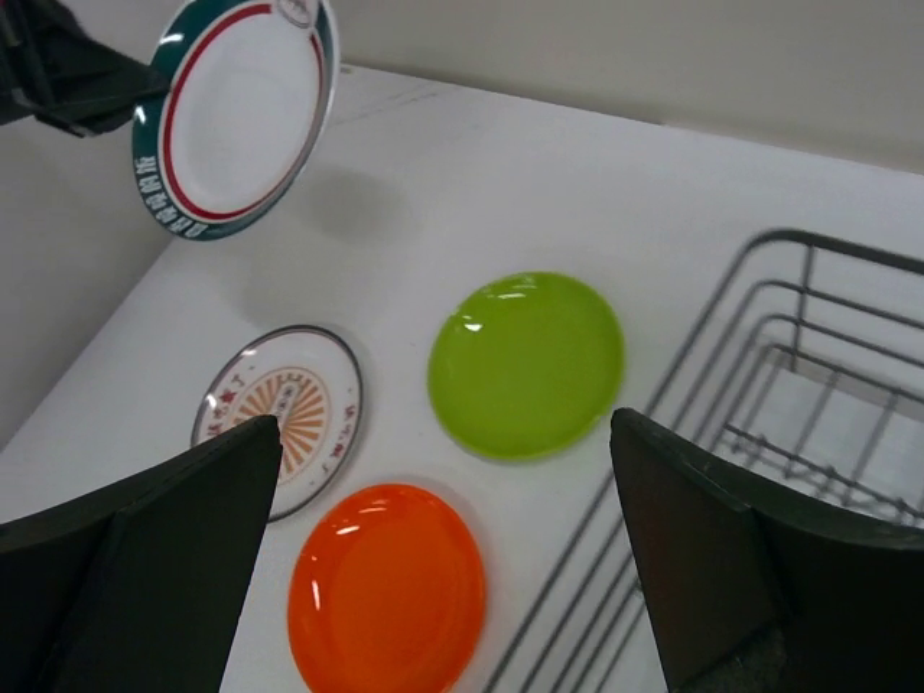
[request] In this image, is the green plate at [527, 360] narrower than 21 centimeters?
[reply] Yes.
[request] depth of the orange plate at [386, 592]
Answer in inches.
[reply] Approx. 15.6 inches.
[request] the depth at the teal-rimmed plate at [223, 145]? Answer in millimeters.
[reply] Approx. 409 millimeters.
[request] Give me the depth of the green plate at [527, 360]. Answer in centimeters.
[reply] Approx. 43.4 centimeters.
